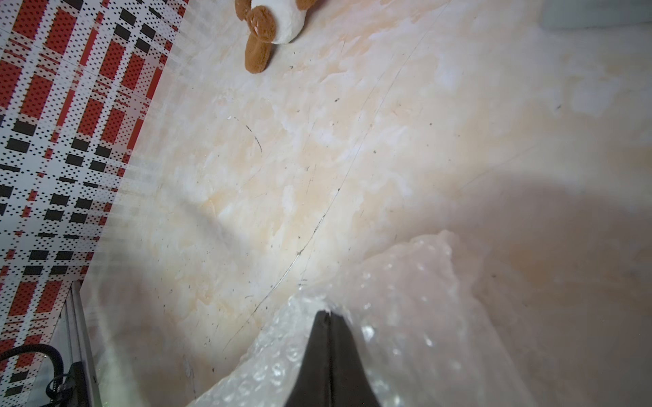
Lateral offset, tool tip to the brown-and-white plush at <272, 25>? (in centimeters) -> 5.2 cm left
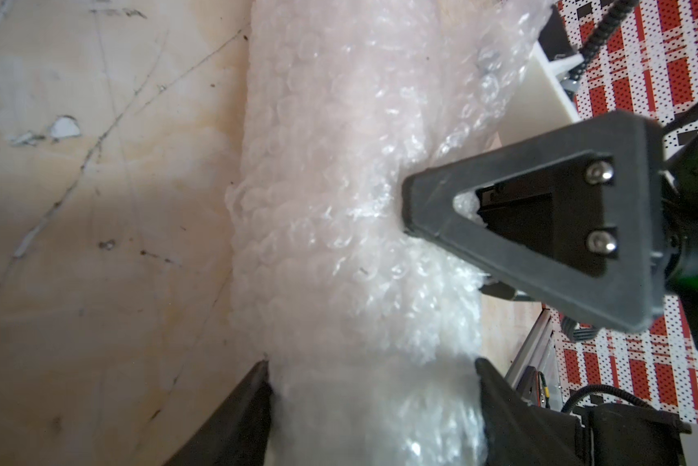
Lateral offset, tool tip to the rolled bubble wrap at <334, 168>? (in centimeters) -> 1.0 cm left
